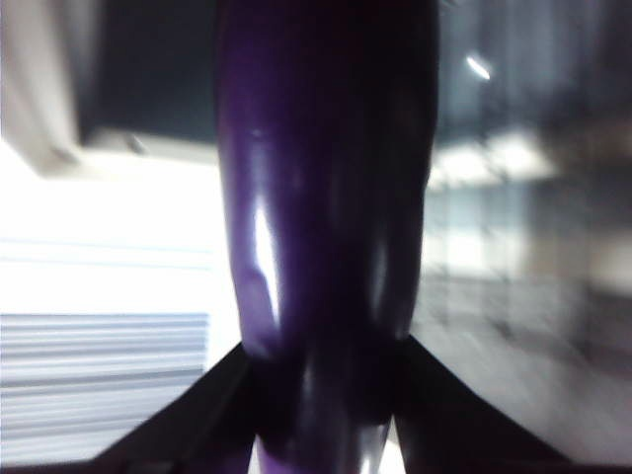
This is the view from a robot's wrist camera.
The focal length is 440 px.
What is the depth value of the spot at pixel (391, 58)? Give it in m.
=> 0.069 m from the camera.
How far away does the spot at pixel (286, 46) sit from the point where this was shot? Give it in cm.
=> It's roughly 6.6 cm from the lens.
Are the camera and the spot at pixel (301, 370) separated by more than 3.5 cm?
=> Yep
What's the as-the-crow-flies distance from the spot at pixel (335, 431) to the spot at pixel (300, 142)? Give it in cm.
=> 5.8 cm or so.
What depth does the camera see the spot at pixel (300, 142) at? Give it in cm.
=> Maybe 7.0 cm.
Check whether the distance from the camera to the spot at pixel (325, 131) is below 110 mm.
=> Yep
